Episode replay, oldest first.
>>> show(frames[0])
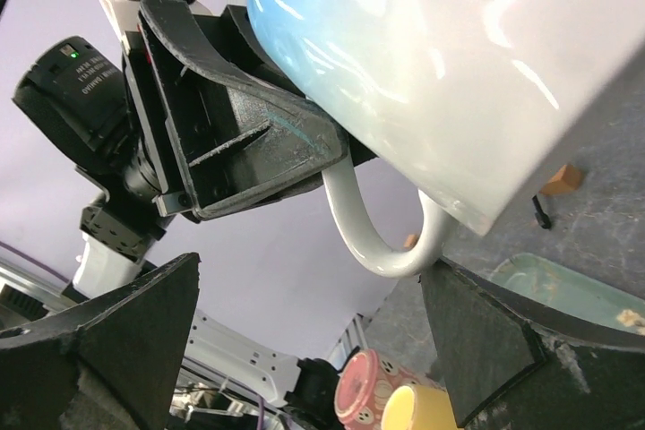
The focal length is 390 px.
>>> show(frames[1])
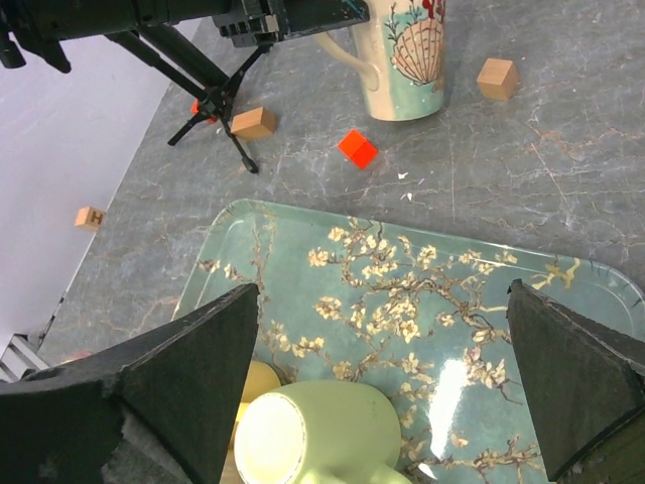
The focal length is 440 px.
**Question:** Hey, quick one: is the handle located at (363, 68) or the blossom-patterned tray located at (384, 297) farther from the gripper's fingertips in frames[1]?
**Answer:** handle

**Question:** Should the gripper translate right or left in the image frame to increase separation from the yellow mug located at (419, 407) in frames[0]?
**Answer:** left

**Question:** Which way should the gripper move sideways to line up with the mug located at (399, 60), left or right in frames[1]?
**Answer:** right

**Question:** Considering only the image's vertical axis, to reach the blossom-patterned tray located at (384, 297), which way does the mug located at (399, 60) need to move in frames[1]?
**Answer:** down

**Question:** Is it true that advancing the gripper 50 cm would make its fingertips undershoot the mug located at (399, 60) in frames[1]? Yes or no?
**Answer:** No

